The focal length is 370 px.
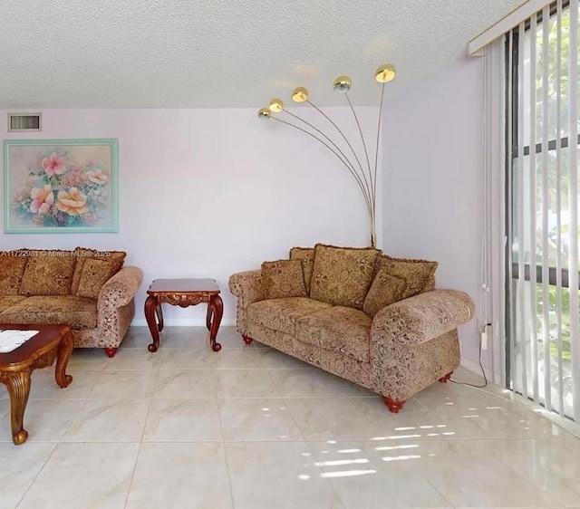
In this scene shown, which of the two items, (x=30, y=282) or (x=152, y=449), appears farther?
(x=30, y=282)

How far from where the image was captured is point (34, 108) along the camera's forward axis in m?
3.81

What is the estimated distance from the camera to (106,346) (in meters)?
2.97

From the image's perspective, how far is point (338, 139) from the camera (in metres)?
3.99

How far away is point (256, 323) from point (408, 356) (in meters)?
1.40

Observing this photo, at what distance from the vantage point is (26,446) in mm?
1787

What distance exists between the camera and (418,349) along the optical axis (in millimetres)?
2133

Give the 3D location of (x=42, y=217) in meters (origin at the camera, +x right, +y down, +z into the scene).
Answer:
(-2.58, -0.38, 3.83)

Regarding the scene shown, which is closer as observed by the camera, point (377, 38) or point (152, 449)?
point (152, 449)

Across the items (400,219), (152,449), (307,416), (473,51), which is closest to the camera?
(152,449)

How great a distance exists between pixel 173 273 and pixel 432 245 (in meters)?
2.63

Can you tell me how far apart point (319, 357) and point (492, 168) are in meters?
1.76

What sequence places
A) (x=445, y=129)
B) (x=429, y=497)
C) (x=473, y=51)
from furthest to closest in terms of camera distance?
(x=445, y=129) → (x=473, y=51) → (x=429, y=497)

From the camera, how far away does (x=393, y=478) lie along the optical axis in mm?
1575

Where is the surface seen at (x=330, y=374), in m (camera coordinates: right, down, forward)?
(0.30, 0.88, 2.70)

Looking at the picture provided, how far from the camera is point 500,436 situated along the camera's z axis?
1886mm

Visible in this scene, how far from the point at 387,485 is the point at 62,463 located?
1435 mm

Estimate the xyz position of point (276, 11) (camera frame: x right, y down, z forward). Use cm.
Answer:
(-8, -141, 213)

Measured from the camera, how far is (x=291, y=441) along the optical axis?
184cm

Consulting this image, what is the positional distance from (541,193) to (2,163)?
481 centimetres

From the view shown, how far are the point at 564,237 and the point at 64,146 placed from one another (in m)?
4.38

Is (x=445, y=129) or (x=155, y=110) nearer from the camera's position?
(x=445, y=129)

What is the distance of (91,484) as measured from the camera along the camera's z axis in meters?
1.52
